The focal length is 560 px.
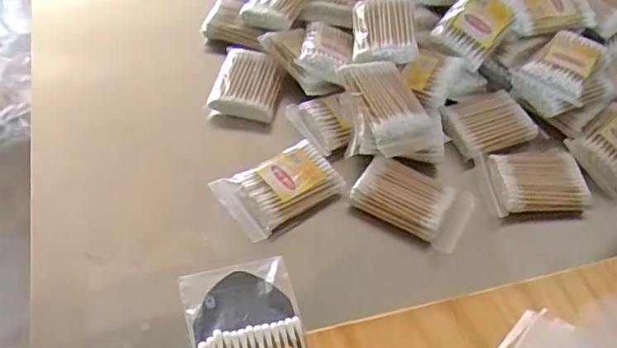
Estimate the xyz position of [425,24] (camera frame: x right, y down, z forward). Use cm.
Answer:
(12.0, -15.4, 57.5)

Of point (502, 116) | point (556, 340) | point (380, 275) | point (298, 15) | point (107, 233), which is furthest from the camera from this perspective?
point (298, 15)

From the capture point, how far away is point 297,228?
1.500ft

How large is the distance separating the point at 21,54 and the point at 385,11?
0.785 m

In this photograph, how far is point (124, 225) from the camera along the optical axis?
0.424m

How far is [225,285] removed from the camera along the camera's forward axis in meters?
0.350

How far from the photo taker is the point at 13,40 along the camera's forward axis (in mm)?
1008

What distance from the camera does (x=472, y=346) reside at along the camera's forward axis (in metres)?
0.335

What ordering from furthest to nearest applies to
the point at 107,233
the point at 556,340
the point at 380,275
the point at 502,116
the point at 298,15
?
1. the point at 298,15
2. the point at 502,116
3. the point at 380,275
4. the point at 107,233
5. the point at 556,340

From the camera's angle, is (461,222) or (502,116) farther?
(502,116)

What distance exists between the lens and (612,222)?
1.600 ft

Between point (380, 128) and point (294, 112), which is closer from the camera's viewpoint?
point (380, 128)

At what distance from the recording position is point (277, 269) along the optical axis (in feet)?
1.164

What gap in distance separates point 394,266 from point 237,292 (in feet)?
0.534

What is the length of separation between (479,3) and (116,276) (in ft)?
1.321

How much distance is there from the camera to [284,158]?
464 millimetres

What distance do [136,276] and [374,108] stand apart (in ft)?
0.744

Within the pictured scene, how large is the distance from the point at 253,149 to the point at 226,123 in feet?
0.118

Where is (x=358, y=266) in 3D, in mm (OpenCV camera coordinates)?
(41, 76, 463)

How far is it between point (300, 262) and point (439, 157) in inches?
5.89

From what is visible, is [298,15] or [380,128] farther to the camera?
[298,15]

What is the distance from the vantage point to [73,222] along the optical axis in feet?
1.376

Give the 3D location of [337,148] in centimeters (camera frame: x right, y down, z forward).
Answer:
(2.5, -2.2, 49.3)
